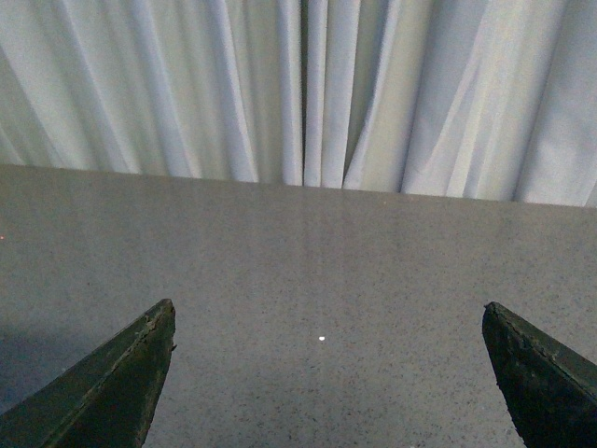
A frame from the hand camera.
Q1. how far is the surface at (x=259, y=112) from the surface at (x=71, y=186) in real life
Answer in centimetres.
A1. Looks like 40 cm.

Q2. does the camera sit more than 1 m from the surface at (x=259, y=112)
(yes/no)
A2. no

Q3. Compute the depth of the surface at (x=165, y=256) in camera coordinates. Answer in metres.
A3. The camera is 0.52 m from the surface at (x=165, y=256).

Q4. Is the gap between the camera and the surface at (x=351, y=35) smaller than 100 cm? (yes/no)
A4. yes

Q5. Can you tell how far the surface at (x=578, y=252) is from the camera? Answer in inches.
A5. Around 20 in.

